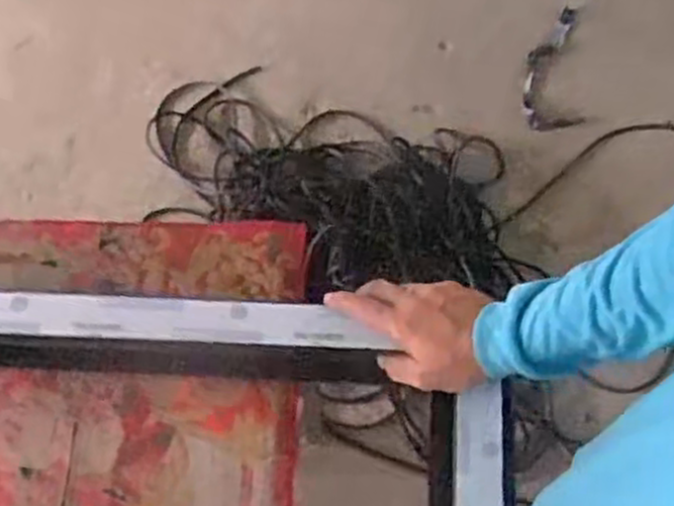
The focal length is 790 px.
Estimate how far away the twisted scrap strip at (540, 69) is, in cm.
177.3
